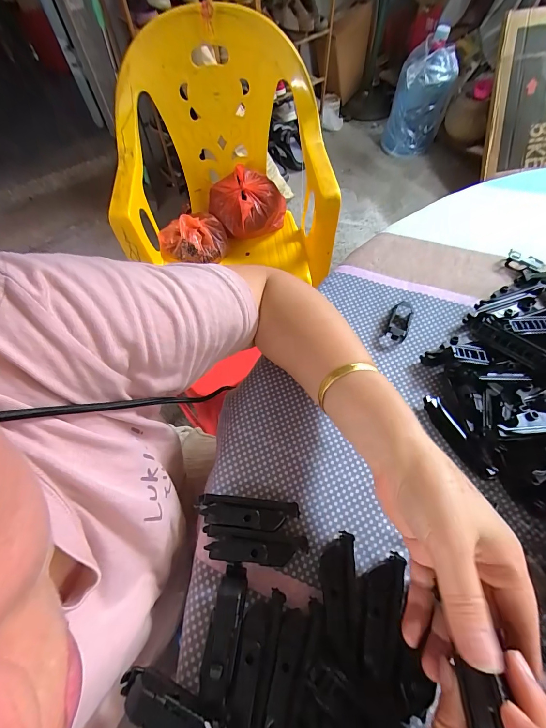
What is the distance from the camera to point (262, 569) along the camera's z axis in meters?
0.256

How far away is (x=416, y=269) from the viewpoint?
396mm

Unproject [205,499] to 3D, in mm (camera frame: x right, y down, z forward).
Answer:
(-54, 110, 268)

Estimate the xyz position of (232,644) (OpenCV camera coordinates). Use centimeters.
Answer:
(-2.7, 18.6, 22.0)

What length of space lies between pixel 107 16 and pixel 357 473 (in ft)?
6.908

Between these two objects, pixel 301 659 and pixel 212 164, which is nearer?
pixel 301 659

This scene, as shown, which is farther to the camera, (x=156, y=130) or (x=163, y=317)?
(x=156, y=130)

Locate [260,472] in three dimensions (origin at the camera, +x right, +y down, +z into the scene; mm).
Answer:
(-11, 95, 291)

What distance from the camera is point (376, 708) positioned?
20.0cm

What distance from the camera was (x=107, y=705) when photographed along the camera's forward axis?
0.826 ft

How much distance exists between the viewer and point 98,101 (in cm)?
183.3

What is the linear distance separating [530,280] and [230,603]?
16.89 inches

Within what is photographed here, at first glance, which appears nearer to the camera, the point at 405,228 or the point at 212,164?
the point at 405,228

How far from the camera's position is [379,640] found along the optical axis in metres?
0.218

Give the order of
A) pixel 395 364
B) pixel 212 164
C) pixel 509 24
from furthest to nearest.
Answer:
pixel 509 24, pixel 212 164, pixel 395 364

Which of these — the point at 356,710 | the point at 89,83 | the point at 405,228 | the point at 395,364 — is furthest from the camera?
the point at 89,83

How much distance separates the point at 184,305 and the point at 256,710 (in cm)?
26.8

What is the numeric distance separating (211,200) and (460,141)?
1.780m

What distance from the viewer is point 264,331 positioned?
30.7 centimetres

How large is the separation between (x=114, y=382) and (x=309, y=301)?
0.166 m

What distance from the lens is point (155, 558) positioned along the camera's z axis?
27.1 cm

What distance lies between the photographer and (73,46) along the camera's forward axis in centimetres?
168.6

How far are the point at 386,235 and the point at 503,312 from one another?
16.4cm
